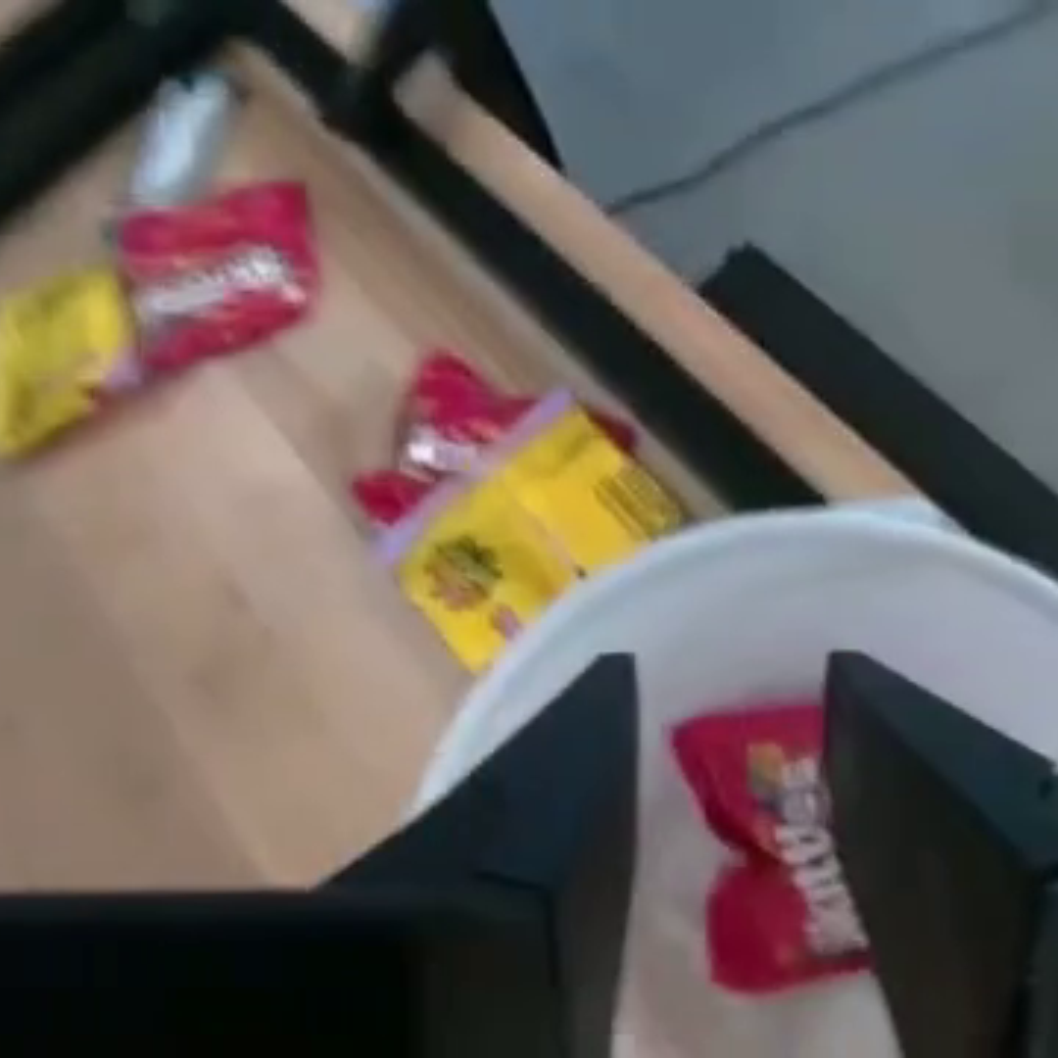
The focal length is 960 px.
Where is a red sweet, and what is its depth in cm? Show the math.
Location: (218, 265)
Edges: (133, 296), (316, 254)
Span in the image = sqrt((316 - 133)^2 + (296 - 254)^2) = 188 px
Real span ≈ 7.3 cm
Distance from the camera = focal length * real span / span in the image = 960 * 7.3 / 188 = 37.3 cm
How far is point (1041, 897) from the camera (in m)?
0.059
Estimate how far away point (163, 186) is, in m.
0.384
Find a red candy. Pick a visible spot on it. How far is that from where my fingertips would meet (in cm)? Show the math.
Where the fingertips would meet: pixel (745, 691), depth ≈ 10.9 cm
Red candy: pixel (789, 941), depth ≈ 23.3 cm
Forward = object depth - fingertip depth = 23.3 - 10.9 = 12.4 cm
Right of the fingertips ≈ 2.3 cm
Down from the fingertips ≈ 8.3 cm
Total distance = sqrt(forward^2 + right^2 + down^2) = sqrt(12.4^2 + 2.3^2 + 8.3^2) = 15.1 cm
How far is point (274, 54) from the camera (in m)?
0.404
